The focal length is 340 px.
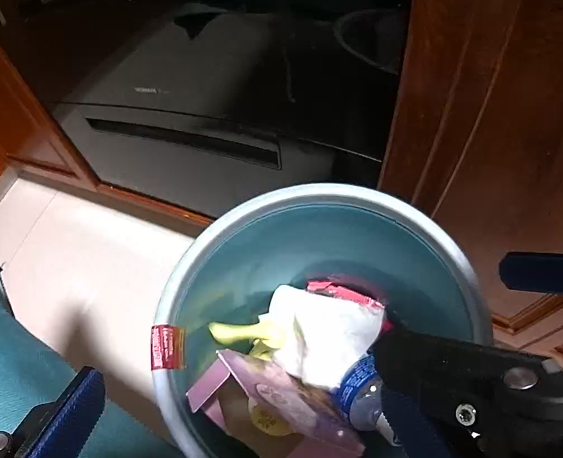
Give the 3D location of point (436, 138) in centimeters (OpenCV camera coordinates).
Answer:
(14.3, -8.6, 28.7)

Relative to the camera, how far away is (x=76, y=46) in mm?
350

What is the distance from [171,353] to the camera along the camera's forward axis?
209 mm

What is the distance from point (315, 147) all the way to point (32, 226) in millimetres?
894

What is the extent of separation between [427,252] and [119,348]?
0.65m

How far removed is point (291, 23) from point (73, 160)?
601mm

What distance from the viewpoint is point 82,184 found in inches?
28.69

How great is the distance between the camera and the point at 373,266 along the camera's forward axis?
322 millimetres

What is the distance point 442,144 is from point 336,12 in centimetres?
14.9

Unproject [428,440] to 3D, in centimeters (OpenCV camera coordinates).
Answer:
(3.9, 5.1, 6.9)

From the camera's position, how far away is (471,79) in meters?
0.22

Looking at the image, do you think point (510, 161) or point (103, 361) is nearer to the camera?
point (510, 161)

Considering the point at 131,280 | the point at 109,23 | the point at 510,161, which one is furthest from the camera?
the point at 131,280

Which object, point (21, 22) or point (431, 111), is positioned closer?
point (431, 111)

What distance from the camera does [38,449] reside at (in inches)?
2.05

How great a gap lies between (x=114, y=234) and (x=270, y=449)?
746 millimetres

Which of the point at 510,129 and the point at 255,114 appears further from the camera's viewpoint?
the point at 255,114

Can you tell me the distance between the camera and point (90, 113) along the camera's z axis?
0.48m

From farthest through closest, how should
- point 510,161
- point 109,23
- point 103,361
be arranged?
point 103,361 > point 109,23 > point 510,161

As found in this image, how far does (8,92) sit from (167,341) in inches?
25.64

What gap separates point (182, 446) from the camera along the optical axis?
0.17 metres

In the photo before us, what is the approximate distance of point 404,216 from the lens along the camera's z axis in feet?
0.81

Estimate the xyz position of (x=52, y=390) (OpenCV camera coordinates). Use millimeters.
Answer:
(-146, 100, 166)
